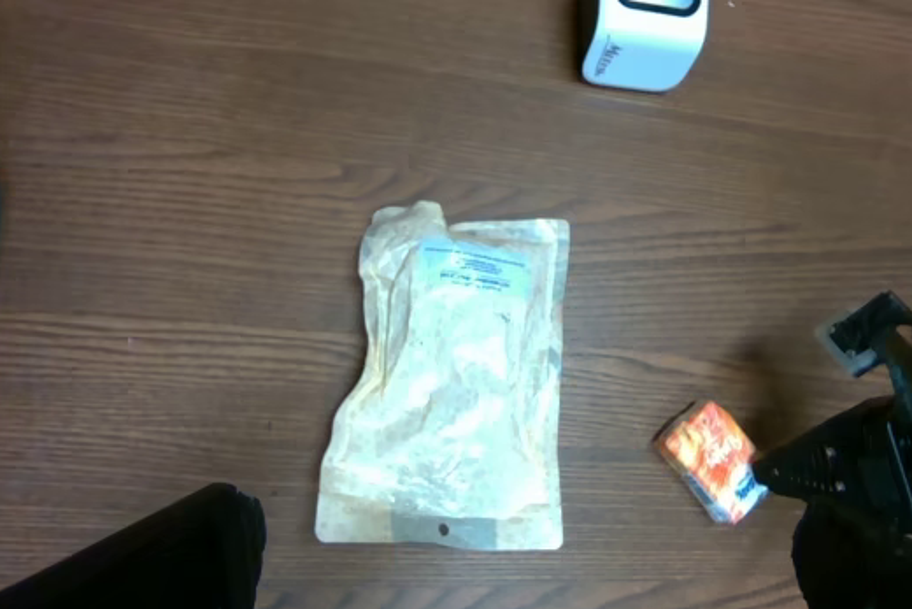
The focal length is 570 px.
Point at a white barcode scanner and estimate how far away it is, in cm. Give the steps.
Pixel: (644, 34)
Edge pixels: (584, 46), (702, 46)
Size in pixels = 702 − 584 = 118 px
Actual size ≈ 9.1 cm
Depth = focal length × actual size ÷ size in pixels = 570 × 9.1 ÷ 118 = 44.0 cm
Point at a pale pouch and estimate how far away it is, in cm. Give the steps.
Pixel: (441, 471)
Edge pixels: (438, 543), (453, 227)
Size in pixels = √((453 − 438)² + (543 − 227)²) = 316 px
Actual size ≈ 20.1 cm
Depth = focal length × actual size ÷ size in pixels = 570 × 20.1 ÷ 316 = 36.3 cm
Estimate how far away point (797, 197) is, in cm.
50.2
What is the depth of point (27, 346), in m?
0.338
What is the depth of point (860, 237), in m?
0.510
